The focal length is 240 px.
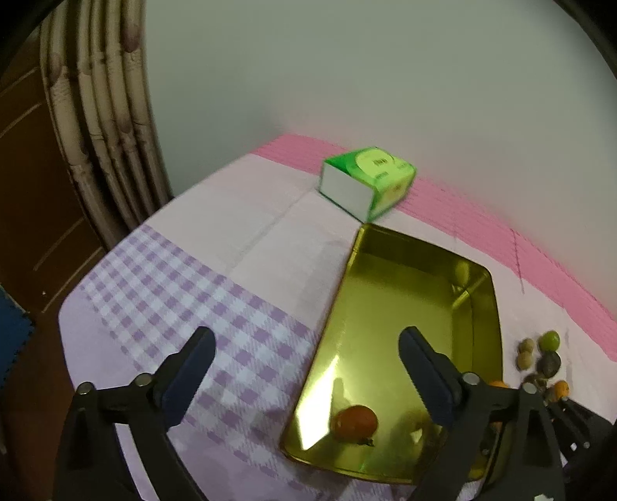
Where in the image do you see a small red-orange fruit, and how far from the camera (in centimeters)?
[354,423], 13.9 centimeters

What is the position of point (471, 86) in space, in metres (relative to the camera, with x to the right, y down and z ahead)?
(0.284, -0.292, 0.272)

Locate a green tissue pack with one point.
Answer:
[367,180]

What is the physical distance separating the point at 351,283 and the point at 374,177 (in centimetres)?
14.5

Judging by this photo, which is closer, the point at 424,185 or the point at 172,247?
the point at 172,247

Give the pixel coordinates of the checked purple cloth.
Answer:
(173,285)

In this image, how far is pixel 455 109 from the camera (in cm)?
31.9

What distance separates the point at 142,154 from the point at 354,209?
946 millimetres

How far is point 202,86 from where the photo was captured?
535 millimetres

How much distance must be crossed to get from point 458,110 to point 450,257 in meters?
0.294

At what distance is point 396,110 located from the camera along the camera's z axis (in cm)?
38.2

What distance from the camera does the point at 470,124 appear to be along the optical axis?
0.318 metres

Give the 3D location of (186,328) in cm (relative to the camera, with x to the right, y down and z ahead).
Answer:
(-11.7, 7.4, 20.0)

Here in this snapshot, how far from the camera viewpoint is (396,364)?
196 mm

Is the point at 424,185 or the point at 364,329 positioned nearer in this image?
the point at 364,329

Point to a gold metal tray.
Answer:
[348,285]

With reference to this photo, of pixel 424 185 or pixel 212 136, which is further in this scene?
pixel 212 136

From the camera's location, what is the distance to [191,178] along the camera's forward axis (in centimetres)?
85.3

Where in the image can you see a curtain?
[103,126]

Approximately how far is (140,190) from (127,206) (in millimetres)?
93

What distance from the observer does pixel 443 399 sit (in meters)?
0.062

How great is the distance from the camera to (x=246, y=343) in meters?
0.198
